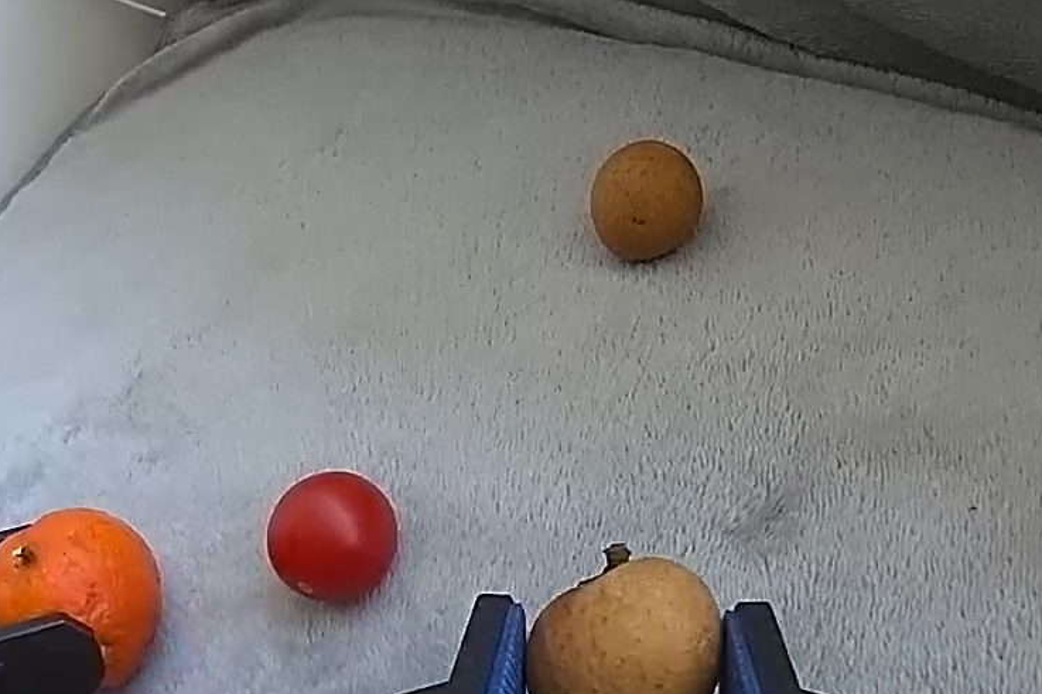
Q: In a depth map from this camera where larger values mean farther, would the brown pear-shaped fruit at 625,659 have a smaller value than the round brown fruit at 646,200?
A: Yes.
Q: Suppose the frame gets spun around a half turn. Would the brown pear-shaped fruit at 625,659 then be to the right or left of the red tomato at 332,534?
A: Left.
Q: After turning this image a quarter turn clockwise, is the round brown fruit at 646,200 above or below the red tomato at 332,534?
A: Below.
